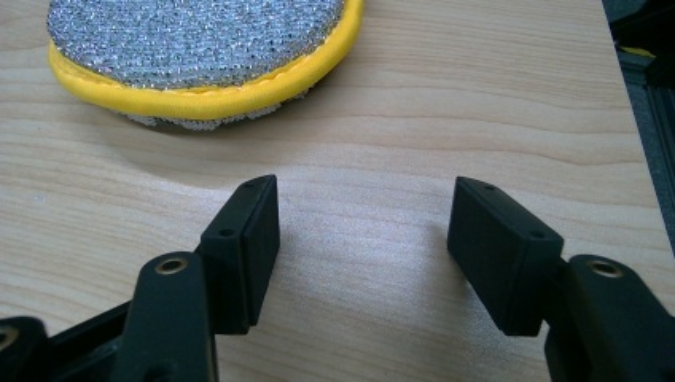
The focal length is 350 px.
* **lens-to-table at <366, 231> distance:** 11.2 centimetres
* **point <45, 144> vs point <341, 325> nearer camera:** Point <341, 325>
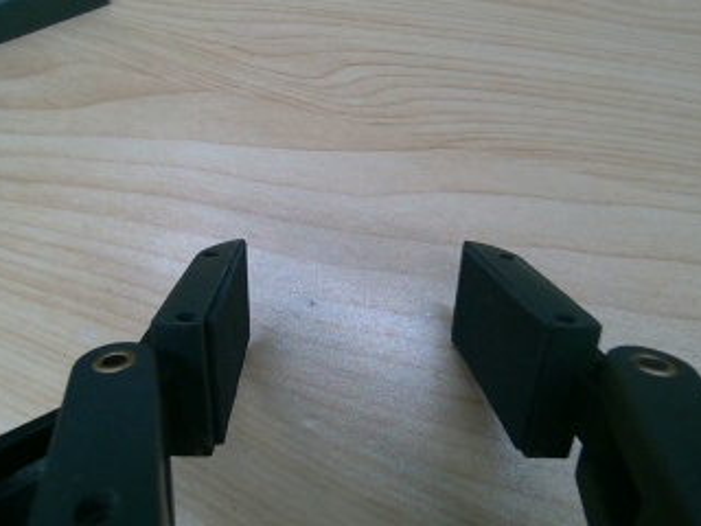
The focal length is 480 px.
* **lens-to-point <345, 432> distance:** 10.1 centimetres
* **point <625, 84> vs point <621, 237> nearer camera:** Point <621, 237>
